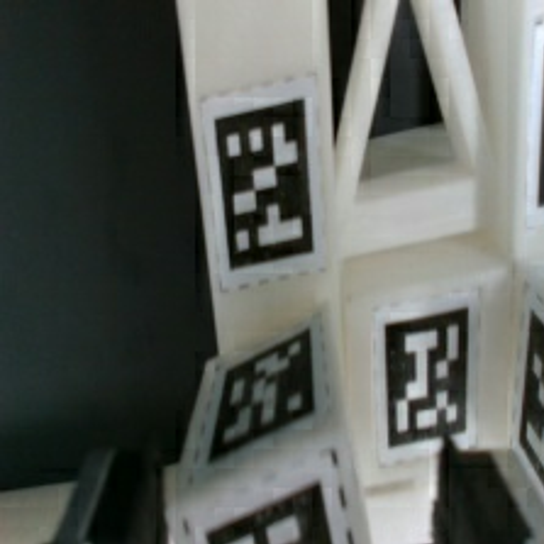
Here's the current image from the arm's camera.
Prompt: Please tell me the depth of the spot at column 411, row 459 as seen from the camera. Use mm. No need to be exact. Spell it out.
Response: one hundred three millimetres

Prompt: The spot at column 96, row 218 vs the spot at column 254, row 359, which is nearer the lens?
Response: the spot at column 254, row 359

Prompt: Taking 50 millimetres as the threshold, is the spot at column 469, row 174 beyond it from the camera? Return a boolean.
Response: true

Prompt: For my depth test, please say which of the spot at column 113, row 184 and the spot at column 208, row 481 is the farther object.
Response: the spot at column 113, row 184

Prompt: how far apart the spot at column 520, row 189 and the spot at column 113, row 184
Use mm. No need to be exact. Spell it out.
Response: one hundred sixty-six millimetres

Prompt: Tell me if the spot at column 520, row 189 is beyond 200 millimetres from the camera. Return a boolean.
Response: false

